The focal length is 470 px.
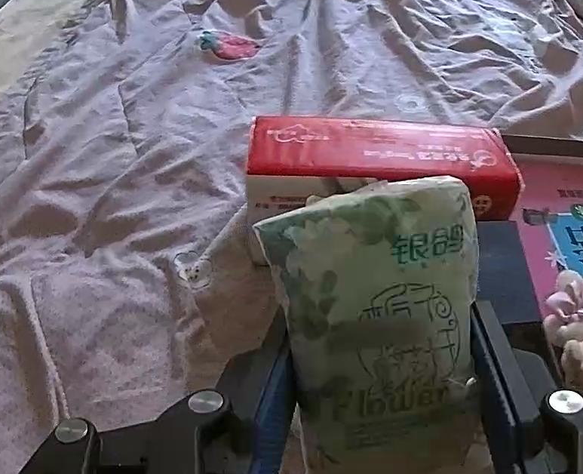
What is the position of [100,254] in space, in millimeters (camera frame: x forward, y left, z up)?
(319, 141, -15)

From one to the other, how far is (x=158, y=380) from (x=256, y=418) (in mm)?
199

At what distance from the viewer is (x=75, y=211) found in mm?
340

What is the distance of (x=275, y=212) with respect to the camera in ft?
0.922

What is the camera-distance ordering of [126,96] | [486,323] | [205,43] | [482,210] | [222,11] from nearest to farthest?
[486,323]
[482,210]
[126,96]
[205,43]
[222,11]

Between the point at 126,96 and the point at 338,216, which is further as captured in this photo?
the point at 126,96

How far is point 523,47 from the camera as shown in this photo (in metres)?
0.534

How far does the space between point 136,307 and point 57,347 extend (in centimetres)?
6.2

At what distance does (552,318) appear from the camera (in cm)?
27.1

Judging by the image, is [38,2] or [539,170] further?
[38,2]

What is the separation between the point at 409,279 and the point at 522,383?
0.110 feet

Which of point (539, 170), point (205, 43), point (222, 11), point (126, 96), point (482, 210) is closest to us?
point (482, 210)

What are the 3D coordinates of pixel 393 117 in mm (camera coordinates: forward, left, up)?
(426, -96, 114)

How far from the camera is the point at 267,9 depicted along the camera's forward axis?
1.779 ft

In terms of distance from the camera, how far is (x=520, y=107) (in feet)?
1.381

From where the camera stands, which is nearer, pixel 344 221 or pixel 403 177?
pixel 344 221

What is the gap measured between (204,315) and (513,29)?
22.78 inches

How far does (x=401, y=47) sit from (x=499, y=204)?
0.994 ft

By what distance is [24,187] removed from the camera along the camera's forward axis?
346 mm

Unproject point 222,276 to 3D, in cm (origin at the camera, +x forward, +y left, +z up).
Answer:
(31.1, 4.7, -2.7)

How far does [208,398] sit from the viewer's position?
0.086 m

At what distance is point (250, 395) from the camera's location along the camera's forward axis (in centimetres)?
8.7

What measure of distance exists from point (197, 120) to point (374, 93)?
176mm
